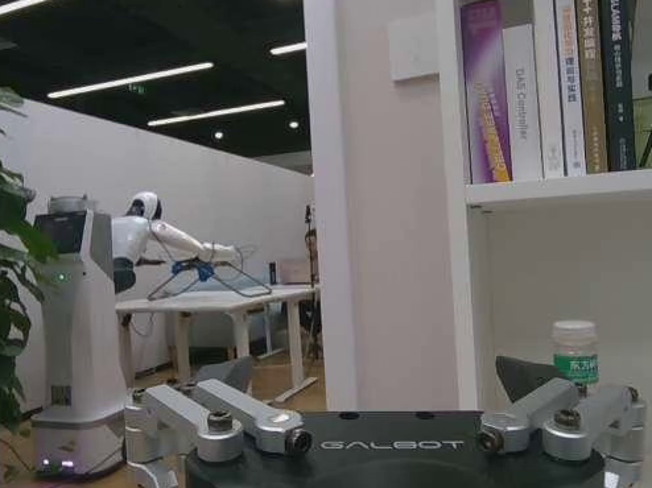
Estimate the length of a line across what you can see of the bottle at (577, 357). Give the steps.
Real size ≈ 4.0 cm
Edges: (553, 359), (596, 356)
Apparent size = √((596 - 553)² + (359 - 356)²) = 43 px
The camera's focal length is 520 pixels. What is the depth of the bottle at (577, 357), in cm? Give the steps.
Depth = focal length · real size / apparent size = 520 · 4.0 / 43 = 48.4 cm
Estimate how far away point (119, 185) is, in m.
4.211
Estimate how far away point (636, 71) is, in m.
0.665
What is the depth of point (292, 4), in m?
5.962
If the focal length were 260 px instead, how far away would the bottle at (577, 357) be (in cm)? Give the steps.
Depth = focal length · real size / apparent size = 260 · 4.0 / 43 = 24.2 cm
